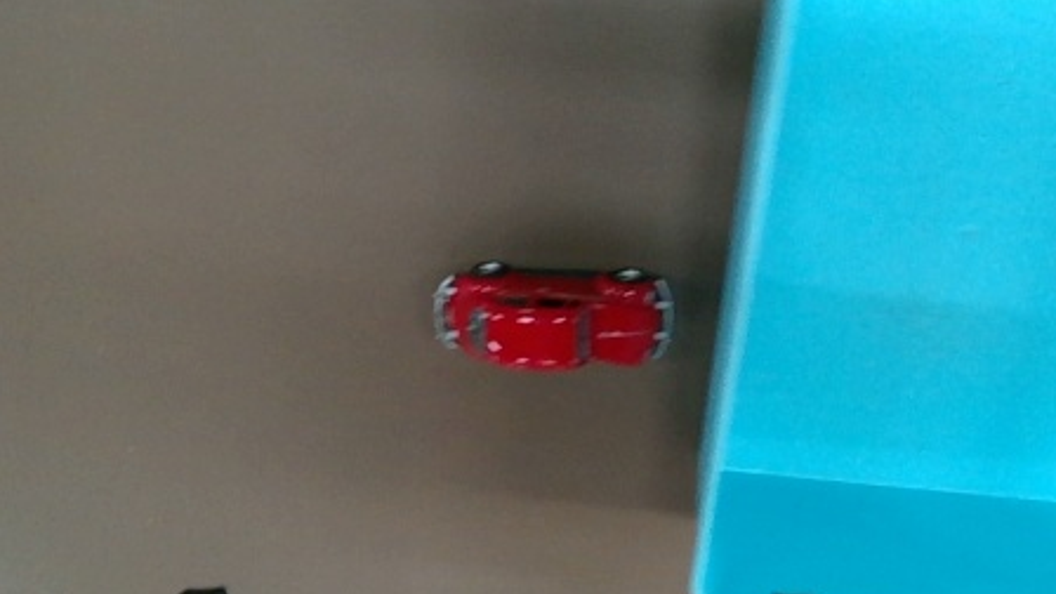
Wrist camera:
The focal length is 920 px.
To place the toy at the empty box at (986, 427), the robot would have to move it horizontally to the right in the image.
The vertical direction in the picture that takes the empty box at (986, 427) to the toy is up.
